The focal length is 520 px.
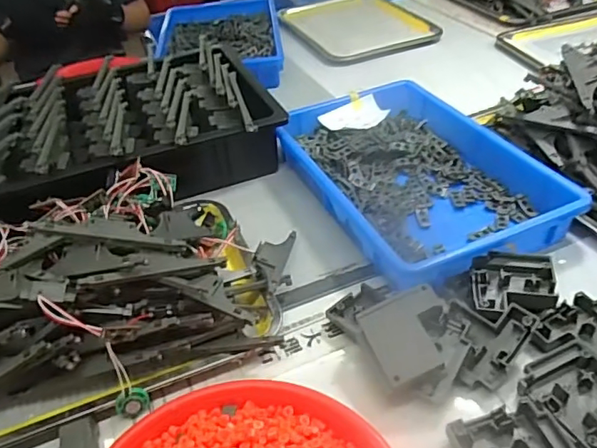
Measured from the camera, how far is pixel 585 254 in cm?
59.1

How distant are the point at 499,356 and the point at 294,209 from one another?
31.8cm

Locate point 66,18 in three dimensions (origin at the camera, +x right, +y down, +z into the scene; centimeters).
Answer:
(-51.4, -45.6, 113.8)

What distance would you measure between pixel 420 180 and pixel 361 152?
89 millimetres

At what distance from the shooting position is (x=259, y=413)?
438mm

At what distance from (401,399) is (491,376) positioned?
3.19 inches

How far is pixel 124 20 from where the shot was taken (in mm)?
1325

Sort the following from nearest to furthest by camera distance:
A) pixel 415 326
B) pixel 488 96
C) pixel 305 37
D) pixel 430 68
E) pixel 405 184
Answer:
1. pixel 415 326
2. pixel 405 184
3. pixel 488 96
4. pixel 430 68
5. pixel 305 37

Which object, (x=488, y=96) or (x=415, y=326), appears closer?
(x=415, y=326)

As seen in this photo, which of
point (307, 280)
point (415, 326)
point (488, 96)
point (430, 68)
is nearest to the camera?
point (415, 326)

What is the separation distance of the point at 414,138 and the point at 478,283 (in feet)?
0.948

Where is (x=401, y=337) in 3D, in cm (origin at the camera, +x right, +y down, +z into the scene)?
(9.0, 9.9, 45.6)

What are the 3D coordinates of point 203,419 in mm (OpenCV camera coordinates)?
(-80, 166, 436)

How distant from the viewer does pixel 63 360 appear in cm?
45.4

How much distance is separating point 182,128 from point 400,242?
303 mm

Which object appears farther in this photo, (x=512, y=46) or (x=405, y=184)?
(x=512, y=46)

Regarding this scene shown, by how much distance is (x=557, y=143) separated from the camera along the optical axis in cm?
64.8

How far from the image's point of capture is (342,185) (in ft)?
2.205

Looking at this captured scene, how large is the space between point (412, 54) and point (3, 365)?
905mm

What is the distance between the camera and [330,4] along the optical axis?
1242 mm

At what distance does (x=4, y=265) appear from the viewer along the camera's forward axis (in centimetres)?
48.9

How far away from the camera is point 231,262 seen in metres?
0.602

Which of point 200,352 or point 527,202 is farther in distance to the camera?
point 527,202
